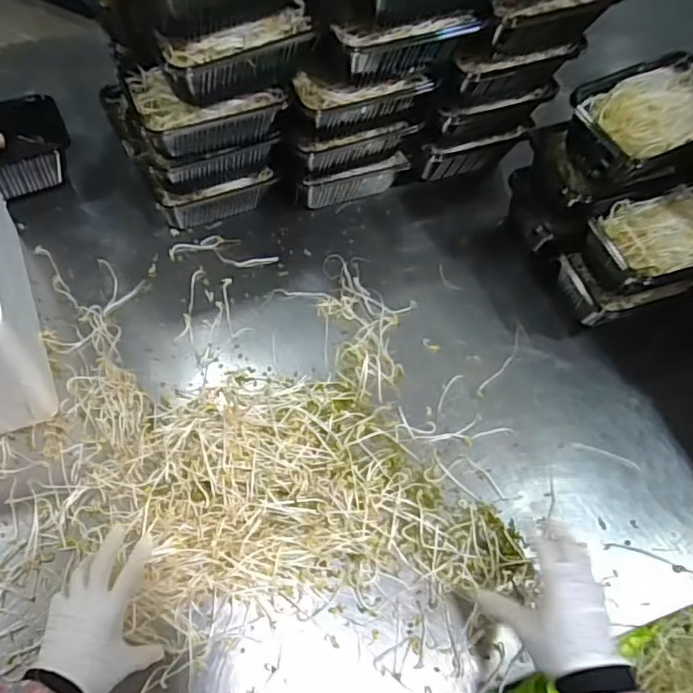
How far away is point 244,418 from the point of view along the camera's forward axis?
0.656 meters

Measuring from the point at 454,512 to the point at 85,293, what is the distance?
0.541 m

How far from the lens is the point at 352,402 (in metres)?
0.712

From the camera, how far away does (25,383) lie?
54.7 centimetres

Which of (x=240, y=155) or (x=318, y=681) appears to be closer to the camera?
(x=318, y=681)

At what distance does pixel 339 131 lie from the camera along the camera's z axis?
758 mm

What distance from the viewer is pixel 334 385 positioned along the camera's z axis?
2.368ft

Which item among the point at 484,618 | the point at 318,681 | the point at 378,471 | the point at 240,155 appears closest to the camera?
the point at 318,681

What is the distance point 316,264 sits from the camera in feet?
2.691

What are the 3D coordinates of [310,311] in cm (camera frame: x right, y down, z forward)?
(-5.3, -4.3, 78.0)

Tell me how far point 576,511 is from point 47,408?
0.633 m

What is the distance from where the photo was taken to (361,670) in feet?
1.833

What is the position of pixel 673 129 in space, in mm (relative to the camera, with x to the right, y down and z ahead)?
(348, -228, 749)

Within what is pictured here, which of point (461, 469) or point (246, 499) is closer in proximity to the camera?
point (246, 499)

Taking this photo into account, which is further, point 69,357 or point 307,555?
point 69,357

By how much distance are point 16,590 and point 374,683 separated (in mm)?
392

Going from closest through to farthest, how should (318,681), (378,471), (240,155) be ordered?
1. (318,681)
2. (378,471)
3. (240,155)

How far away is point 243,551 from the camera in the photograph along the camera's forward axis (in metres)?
0.581

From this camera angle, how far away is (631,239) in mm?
755

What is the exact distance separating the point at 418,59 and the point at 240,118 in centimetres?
20.8

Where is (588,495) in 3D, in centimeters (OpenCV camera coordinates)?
(27.9, 18.2, 71.0)

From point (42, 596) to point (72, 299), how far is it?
380 mm

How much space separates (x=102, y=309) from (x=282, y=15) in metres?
0.384
